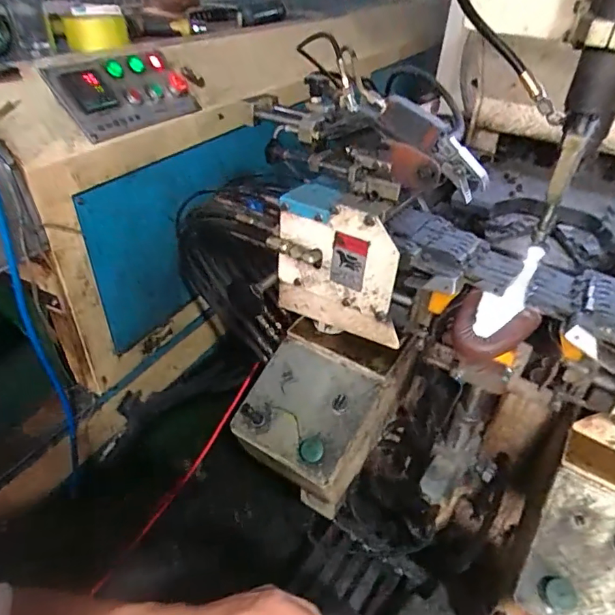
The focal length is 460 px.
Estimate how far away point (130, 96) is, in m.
0.833
